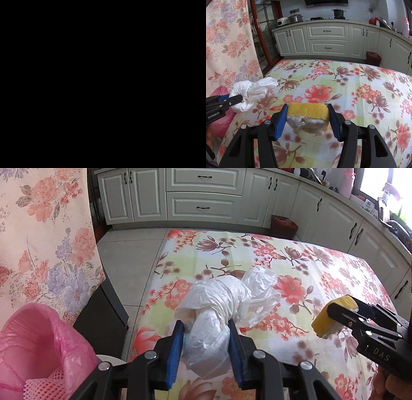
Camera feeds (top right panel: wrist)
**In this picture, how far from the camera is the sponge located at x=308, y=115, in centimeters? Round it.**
Looks like 10 centimeters.

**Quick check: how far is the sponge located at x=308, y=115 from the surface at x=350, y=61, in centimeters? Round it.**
Somewhere around 163 centimeters.

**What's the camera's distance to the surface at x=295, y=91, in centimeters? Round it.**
Looks like 25 centimeters.

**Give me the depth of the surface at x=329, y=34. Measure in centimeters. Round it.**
Depth: 124 centimeters.

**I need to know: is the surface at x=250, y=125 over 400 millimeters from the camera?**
No.

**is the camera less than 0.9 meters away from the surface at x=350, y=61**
No.

